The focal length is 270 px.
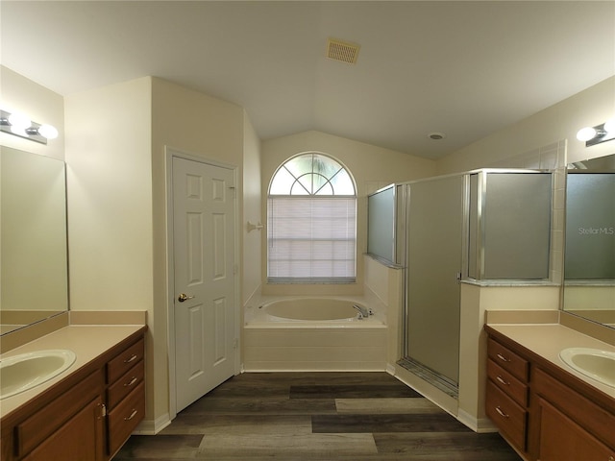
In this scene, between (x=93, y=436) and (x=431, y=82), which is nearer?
(x=93, y=436)

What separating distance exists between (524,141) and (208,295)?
2.95 m

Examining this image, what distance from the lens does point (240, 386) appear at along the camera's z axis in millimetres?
2455

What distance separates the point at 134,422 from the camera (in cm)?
179

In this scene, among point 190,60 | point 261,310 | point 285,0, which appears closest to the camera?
point 285,0

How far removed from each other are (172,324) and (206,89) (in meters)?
1.87

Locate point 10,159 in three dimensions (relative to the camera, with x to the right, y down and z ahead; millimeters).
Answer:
(-1711, -406, 1544)

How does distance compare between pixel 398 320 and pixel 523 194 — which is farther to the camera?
pixel 398 320

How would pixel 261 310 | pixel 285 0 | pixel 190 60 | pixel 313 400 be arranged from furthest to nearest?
pixel 261 310
pixel 313 400
pixel 190 60
pixel 285 0

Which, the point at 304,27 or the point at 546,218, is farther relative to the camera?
the point at 546,218

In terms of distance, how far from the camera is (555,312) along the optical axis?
1952 millimetres

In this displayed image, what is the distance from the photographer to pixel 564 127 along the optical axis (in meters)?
1.88

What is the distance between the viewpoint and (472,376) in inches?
78.4

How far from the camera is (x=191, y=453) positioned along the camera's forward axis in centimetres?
176

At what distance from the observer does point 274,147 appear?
3777 millimetres

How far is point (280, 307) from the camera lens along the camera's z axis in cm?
353

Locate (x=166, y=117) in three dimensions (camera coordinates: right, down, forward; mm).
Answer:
(-1033, -829, 1970)

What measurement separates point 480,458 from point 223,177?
9.10ft

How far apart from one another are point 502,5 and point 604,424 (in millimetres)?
1988

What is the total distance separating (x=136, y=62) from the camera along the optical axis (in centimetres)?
172

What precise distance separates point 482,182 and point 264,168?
2678 mm

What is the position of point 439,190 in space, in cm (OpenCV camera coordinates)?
(116, -35, 235)

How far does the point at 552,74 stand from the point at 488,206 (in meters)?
0.87
